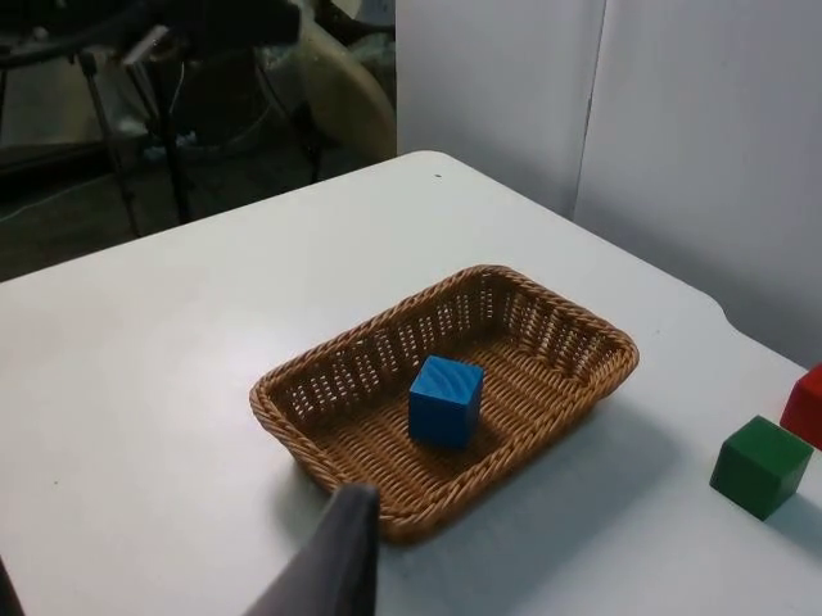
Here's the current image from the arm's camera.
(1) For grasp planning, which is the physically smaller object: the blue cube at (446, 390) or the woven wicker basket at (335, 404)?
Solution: The blue cube.
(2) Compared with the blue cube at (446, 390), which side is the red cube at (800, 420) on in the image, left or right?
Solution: Right.
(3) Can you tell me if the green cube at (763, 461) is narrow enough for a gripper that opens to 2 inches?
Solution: No.
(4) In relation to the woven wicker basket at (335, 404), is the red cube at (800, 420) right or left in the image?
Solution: Right.
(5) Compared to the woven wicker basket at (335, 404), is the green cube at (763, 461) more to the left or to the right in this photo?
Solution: Right.
